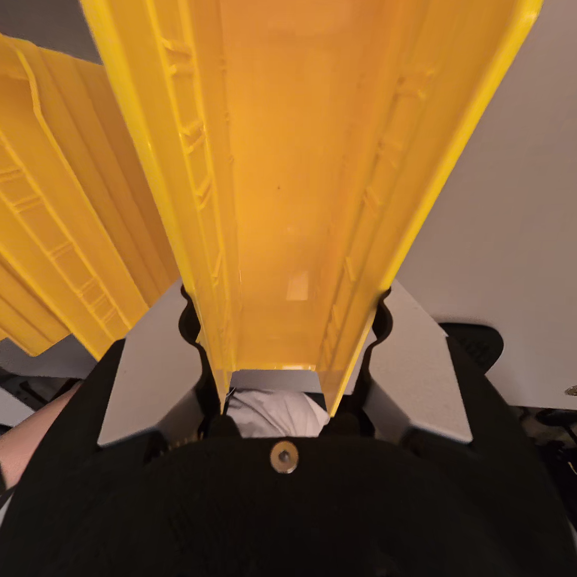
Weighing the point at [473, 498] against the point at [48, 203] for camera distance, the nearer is the point at [473, 498].
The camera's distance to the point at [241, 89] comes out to 15.4cm.
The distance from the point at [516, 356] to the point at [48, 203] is 61.1cm.
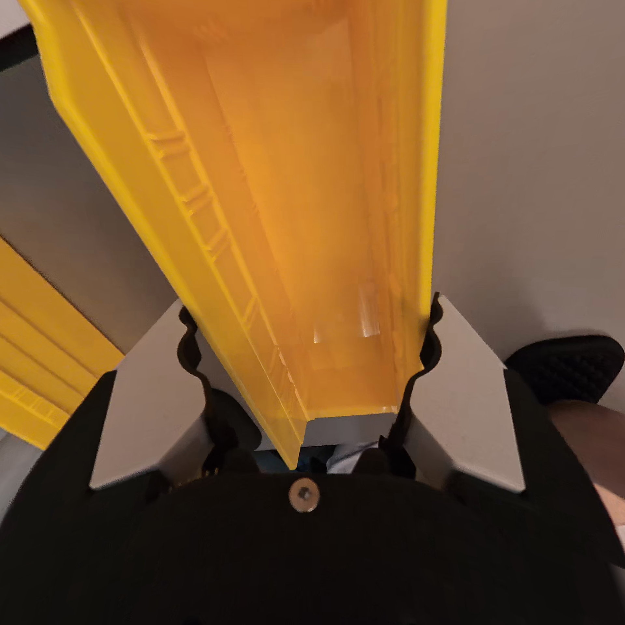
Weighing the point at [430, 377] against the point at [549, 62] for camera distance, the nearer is the point at [430, 377].
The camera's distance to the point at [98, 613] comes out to 3.8cm.
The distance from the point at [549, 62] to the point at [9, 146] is 41.2cm.
